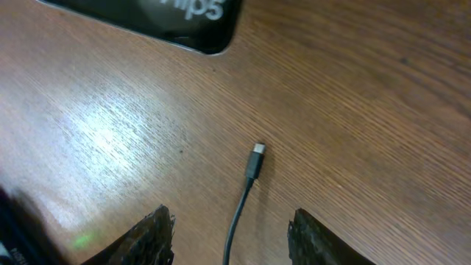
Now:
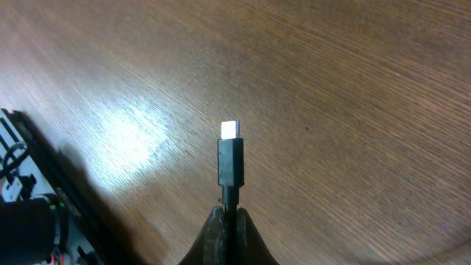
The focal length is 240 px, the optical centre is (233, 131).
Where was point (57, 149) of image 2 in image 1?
[9, 193]
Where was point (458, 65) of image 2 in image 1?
[392, 188]
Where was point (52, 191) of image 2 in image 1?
[6, 253]
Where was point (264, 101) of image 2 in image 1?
[215, 188]
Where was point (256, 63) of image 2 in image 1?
[207, 147]
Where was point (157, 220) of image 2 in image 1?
out of view
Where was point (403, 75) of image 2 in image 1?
[344, 188]
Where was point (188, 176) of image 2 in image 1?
hidden
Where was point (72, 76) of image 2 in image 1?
[19, 120]
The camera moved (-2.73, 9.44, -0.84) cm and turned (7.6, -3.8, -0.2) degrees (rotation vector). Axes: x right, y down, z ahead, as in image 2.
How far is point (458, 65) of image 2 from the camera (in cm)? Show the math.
Same point in image 1: (392, 188)
Lens distortion: small
With the camera's turn undone = (392, 188) rotated by (-7.6, 3.8, 0.2) degrees = (423, 227)
Disparity in y = 227 - 65 = 162 px
Pixels from centre = 227 - 131 = 96 px
Depth = (focal length × move down - pixels from centre × move ahead) / disparity = (240 × 9.44 - 96 × (-0.84)) / 162 = (2265.6 - (-80.64)) / 162 = 2346.24 / 162 = 14.5 cm
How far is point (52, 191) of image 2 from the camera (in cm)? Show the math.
Same point in image 1: (6, 253)
Lens distortion: small
With the camera's turn undone = (6, 253) rotated by (-7.6, 3.8, 0.2) degrees = (18, 286)
Disparity in y = 286 - 191 = 95 px
Pixels from centre = 286 - 131 = 155 px
Depth = (focal length × move down - pixels from centre × move ahead) / disparity = (240 × 9.44 - 155 × (-0.84)) / 95 = (2265.6 - (-130.2)) / 95 = 2395.8 / 95 = 25.2 cm
